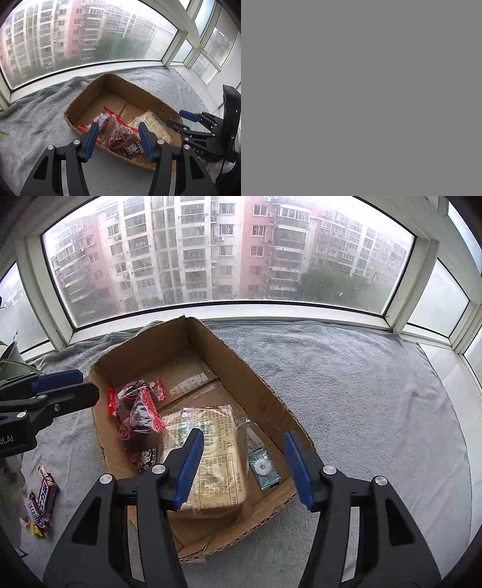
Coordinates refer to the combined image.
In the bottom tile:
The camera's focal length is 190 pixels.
Does the green candy packet @ (264,469) fall at a range of less than 5 in from the camera? (Y/N)
=> N
camera to the small black sachet @ (148,459) distance pls
=> About 6.3 in from the camera.
Give me the depth of the towel @ (361,392).
=> Looks like 10.1 in.
Pick the farther one: the surface at (240,481) or the surface at (237,389).
=> the surface at (237,389)
What distance separates the surface at (320,471) from the camera?
=> The camera is 3.0 in from the surface at (320,471).
Please estimate how far the surface at (237,389) lies from the towel @ (361,392).
=> 8.0 in
